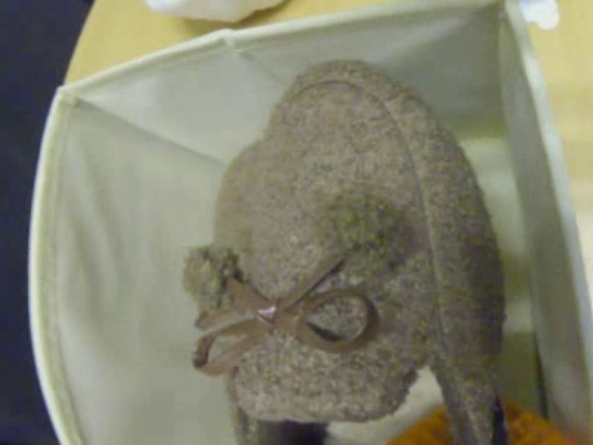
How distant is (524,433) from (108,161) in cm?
22.2

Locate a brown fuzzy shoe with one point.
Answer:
(357, 249)

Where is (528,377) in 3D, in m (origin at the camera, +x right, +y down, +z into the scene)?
(0.118, 0.100, 0.225)

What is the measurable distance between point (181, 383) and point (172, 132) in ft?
0.501

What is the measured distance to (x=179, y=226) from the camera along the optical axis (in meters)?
0.273

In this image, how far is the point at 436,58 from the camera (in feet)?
0.554

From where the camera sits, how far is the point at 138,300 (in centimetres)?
23.7

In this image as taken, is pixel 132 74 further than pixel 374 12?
Yes

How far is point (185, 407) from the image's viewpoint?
0.797 feet

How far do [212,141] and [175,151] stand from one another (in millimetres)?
24

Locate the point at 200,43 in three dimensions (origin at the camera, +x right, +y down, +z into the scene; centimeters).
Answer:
(-4.3, -7.5, 17.1)

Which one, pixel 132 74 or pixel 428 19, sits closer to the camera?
pixel 428 19

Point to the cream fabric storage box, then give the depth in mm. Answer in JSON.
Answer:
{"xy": [105, 249], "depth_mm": 222}

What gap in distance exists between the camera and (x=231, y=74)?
19.4 centimetres

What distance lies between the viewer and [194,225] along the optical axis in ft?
0.932

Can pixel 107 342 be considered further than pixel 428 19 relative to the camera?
Yes

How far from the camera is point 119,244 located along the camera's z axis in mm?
232

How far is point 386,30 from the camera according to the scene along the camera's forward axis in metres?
0.153

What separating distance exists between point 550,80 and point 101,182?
0.275m
